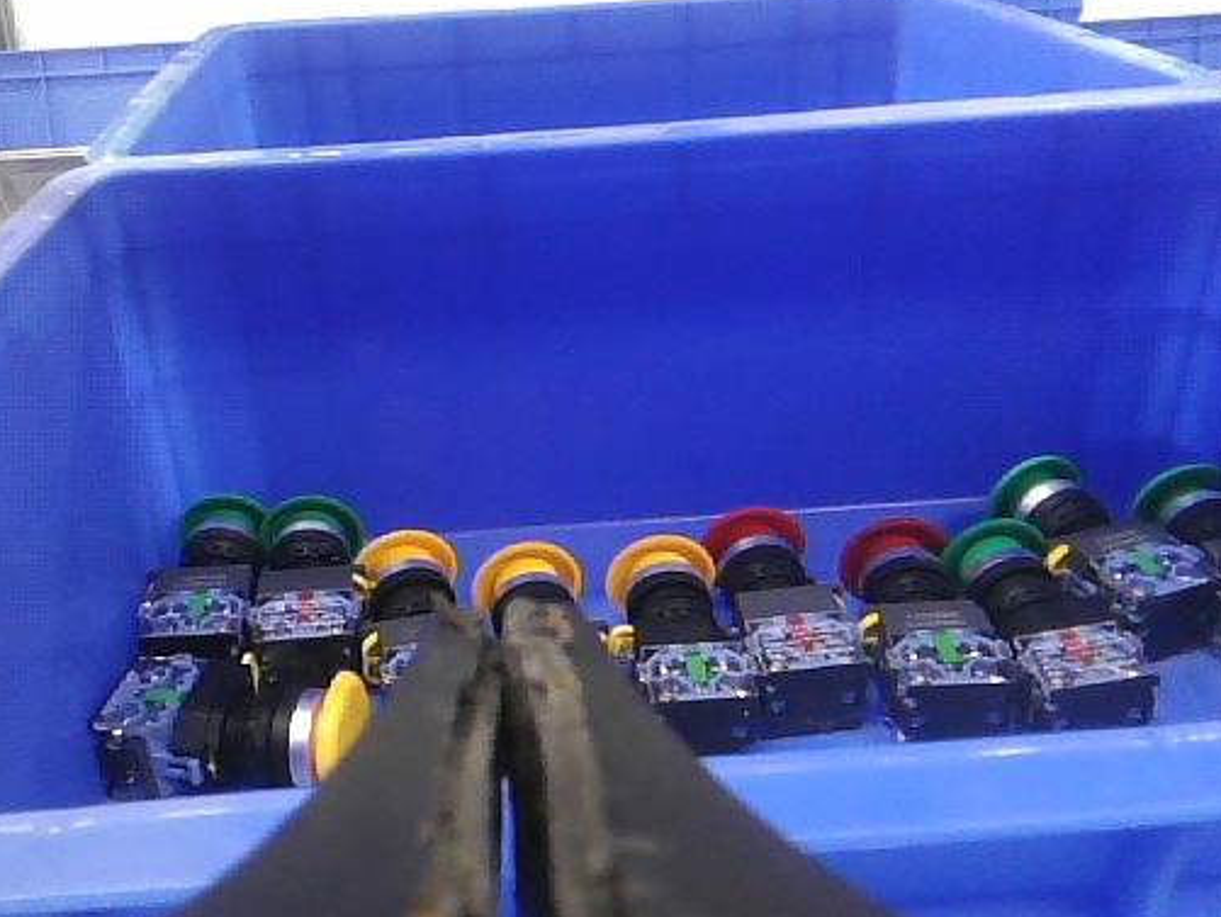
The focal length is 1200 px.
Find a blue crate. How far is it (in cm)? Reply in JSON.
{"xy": [266, 86], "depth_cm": 68.2}
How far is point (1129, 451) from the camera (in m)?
0.480
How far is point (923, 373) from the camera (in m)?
0.459
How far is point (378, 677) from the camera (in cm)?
38.7
